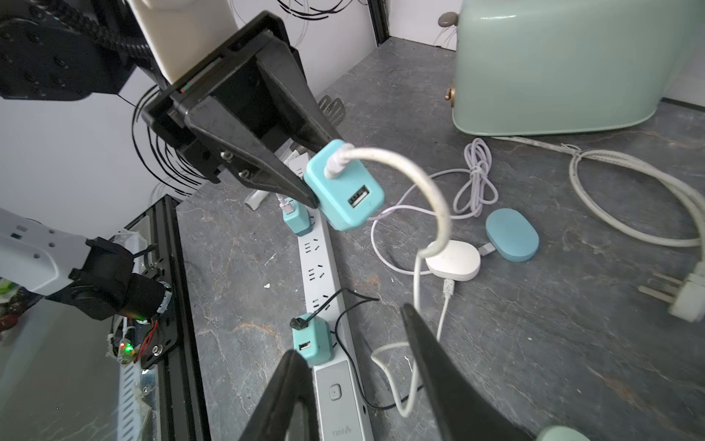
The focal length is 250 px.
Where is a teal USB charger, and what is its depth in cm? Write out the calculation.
Location: (342, 187)
Endpoints: (315, 155), (366, 219)
Apparent size = sqrt((366 - 315)^2 + (219 - 155)^2) = 82 px
Physical size ≈ 4.0 cm
Distance from the camera = focal length * physical size / apparent size = 250 * 4.0 / 82 = 12.2 cm
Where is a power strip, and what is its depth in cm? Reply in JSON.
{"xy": [323, 274], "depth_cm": 35.6}
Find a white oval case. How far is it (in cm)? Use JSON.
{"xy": [454, 260], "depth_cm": 30.1}
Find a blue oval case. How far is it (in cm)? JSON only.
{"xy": [511, 234], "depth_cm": 30.3}
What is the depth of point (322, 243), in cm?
38.6
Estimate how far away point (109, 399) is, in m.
0.394
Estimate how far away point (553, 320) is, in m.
0.264
